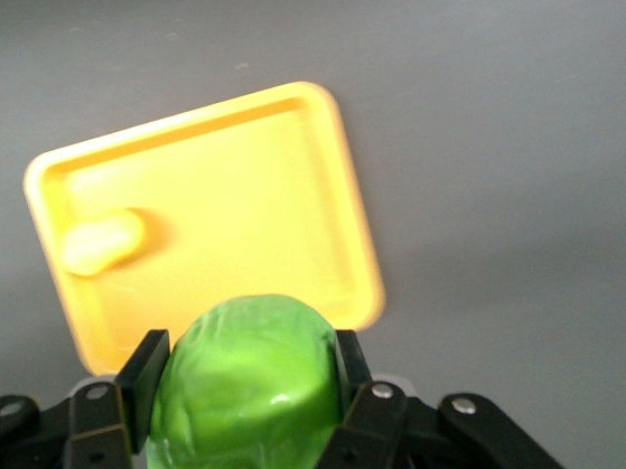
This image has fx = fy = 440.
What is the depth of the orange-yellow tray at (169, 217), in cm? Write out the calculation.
True size: about 33.2 cm
Edges: (55, 279), (359, 196)
Size in the image = sqrt((359 - 55)^2 + (279 - 196)^2) = 315 px
Depth = focal length * true size / size in the image = 440 * 33.2 / 315 = 46.4 cm
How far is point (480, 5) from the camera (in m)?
0.430
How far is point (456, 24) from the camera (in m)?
0.434
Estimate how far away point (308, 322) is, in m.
0.138
